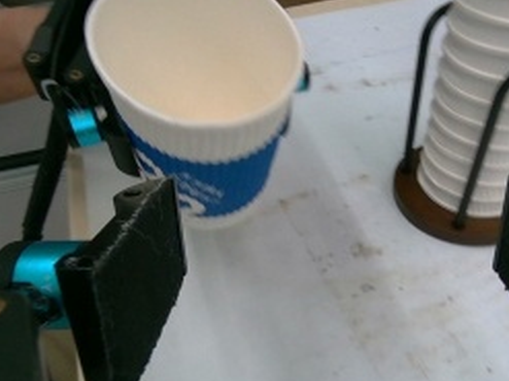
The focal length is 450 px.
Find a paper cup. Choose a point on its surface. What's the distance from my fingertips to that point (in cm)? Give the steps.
Where the fingertips would meet: pixel (340, 253), depth ≈ 11.2 cm
Paper cup: pixel (194, 46), depth ≈ 17.5 cm
Ahead = object depth - fingertip depth = 17.5 - 11.2 = 6.3 cm
Right of the fingertips ≈ -5.2 cm
Down from the fingertips ≈ -7.8 cm
Distance = sqrt(ahead^2 + right^2 + down^2) = sqrt(6.3^2 + (-5.2)^2 + (-7.8)^2) = 11.3 cm
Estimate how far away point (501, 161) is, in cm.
27.0
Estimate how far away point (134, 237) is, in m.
0.083
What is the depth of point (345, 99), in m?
0.435
